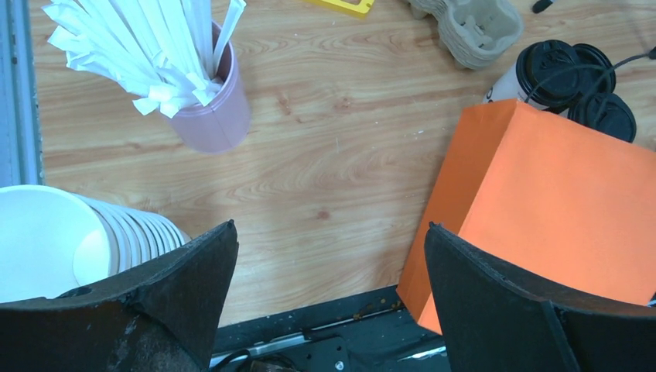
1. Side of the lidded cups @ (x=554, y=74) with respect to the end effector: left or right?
I'm going with right.
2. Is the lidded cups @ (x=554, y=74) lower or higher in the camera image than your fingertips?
The lidded cups @ (x=554, y=74) is higher in the camera image.
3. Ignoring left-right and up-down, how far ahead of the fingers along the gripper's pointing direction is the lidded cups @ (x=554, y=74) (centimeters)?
30 centimeters in the pointing direction.
